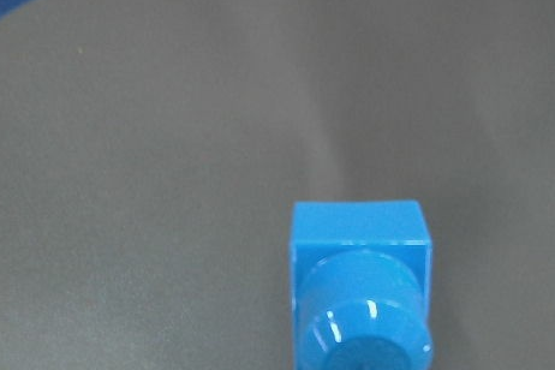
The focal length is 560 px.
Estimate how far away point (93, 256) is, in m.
0.181
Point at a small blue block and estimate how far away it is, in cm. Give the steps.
Location: (360, 255)
Endpoints: (292, 301), (428, 299)
Size in pixels = √((428 - 292)² + (301 - 299)²) = 136 px
True size ≈ 3.2 cm
Depth = focal length · true size / size in pixels = 560 · 3.2 / 136 = 13.2 cm
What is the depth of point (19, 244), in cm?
17.9
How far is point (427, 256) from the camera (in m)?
0.137
